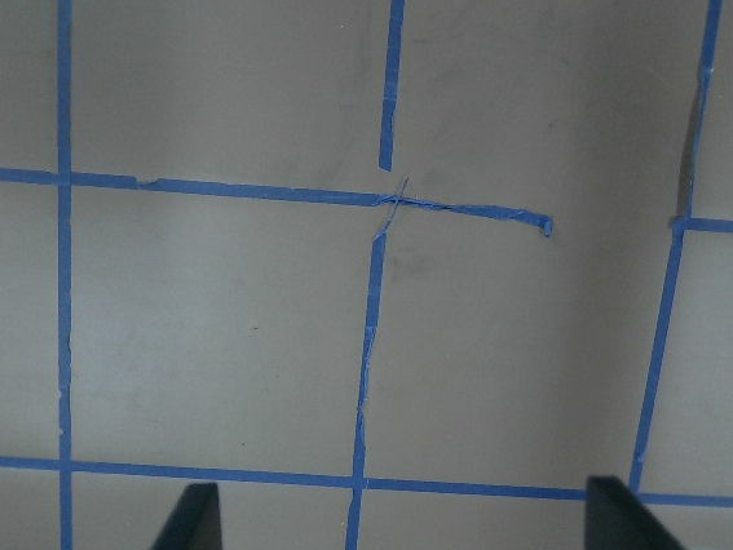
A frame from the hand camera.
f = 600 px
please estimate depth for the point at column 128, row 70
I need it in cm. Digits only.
44.2
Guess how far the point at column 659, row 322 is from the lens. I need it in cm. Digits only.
49.4
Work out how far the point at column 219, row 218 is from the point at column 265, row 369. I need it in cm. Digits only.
12.7
